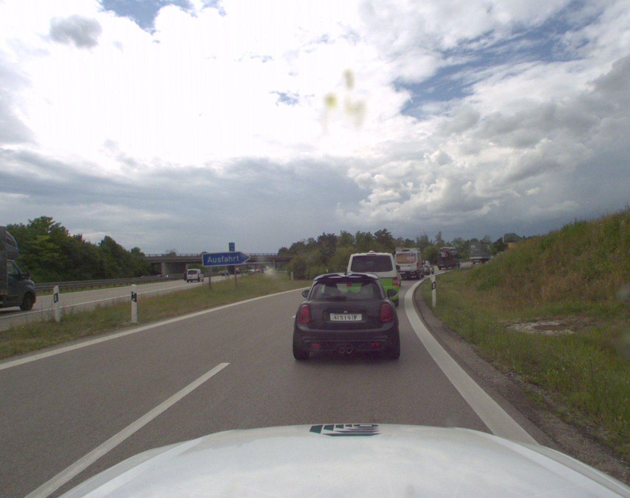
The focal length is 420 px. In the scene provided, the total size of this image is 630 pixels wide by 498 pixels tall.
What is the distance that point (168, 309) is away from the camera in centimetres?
1634

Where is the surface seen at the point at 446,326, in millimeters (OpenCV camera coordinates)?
(3316, 1910, 10259)

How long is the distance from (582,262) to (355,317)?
36.6 feet

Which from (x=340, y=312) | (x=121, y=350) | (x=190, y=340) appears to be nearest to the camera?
(x=340, y=312)

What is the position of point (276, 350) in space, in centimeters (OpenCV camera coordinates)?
(-68, 183, 758)

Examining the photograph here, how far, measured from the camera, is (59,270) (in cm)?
7675

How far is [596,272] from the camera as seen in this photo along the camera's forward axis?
12204 millimetres

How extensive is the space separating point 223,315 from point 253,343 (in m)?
5.36

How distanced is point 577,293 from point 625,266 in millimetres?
1389

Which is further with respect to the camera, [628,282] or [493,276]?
[493,276]

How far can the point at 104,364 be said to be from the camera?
696 cm

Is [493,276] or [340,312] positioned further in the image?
[493,276]

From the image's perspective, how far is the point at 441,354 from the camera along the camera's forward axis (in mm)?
6891

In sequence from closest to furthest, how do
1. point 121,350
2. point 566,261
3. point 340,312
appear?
1. point 340,312
2. point 121,350
3. point 566,261

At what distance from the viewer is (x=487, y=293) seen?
19.6m

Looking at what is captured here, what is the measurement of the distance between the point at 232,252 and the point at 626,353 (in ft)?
88.2

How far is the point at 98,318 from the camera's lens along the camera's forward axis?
13.5m

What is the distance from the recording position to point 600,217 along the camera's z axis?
57.3 feet

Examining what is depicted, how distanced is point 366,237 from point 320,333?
230 feet

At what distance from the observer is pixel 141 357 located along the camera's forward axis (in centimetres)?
742

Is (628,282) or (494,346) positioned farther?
(628,282)

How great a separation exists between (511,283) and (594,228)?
3921 mm

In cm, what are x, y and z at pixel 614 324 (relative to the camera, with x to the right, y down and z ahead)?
(545, 136, 728)
